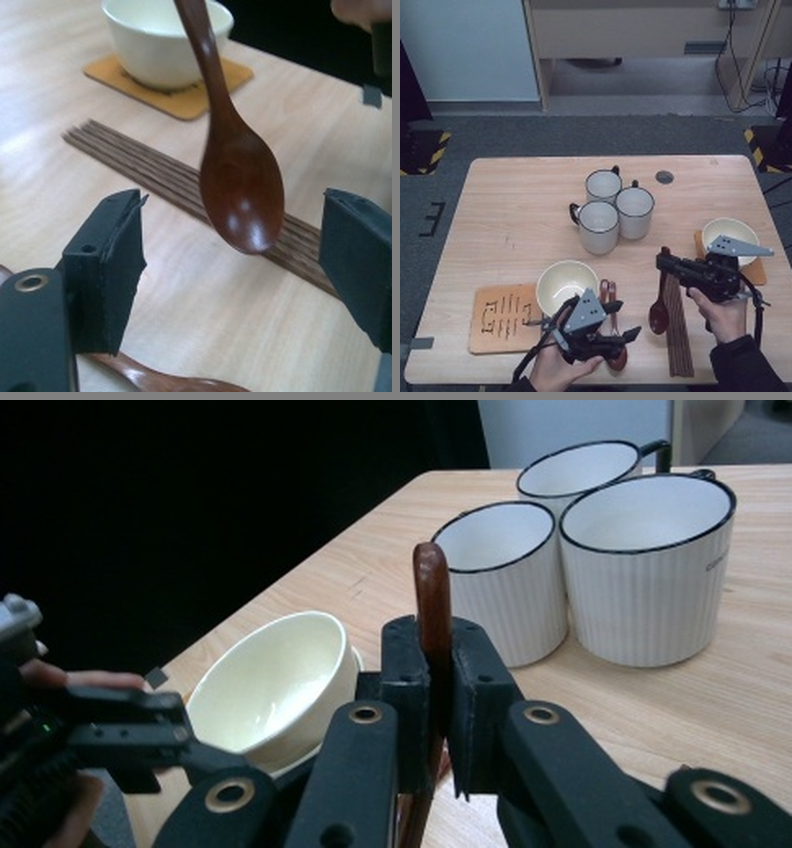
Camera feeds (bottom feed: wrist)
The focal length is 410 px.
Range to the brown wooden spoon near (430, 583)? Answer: 84 mm.
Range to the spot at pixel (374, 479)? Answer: 1584 mm.
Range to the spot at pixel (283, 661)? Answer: 312 mm.
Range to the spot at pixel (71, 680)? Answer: 185 mm.
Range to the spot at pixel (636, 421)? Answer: 1347 mm.
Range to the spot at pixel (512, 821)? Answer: 69 mm.
